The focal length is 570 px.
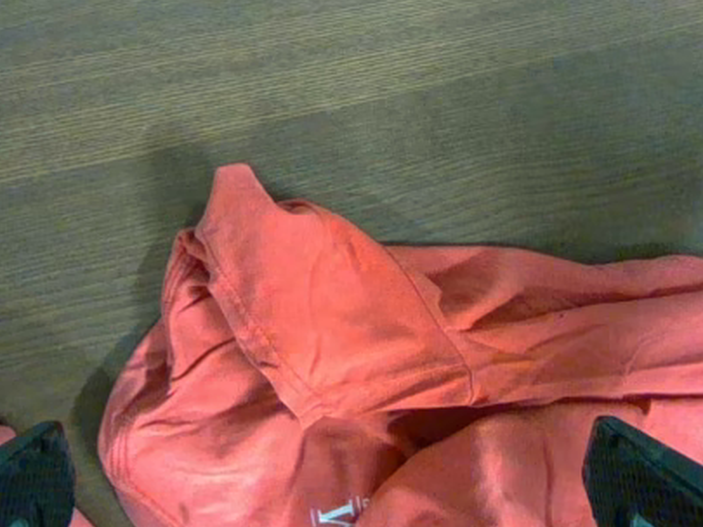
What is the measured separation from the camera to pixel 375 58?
1.161 ft

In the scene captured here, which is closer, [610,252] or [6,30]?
[6,30]

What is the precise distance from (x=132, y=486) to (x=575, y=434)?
0.864 ft

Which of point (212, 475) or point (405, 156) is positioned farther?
point (405, 156)

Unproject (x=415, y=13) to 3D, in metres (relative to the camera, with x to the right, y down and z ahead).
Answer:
(0.041, -0.161, 0.358)

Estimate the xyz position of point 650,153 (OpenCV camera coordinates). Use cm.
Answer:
(20.2, -7.5, 38.5)

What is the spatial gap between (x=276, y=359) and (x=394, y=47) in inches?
8.18

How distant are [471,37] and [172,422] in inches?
11.80

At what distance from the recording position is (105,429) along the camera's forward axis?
1.004 ft

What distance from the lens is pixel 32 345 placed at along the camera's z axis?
320mm

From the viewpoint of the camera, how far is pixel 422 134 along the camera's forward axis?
359 mm

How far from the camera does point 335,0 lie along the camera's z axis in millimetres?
350

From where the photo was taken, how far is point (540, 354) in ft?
1.128

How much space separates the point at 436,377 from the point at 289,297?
99 mm

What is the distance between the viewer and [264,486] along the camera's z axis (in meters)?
0.333

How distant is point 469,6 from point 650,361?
25.4 centimetres

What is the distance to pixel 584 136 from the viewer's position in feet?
1.238

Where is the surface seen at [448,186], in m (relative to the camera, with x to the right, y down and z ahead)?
(0.062, -0.050, 0.362)

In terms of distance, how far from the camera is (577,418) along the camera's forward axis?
0.355 meters

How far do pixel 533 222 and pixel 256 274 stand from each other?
187mm

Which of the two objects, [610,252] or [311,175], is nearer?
[311,175]
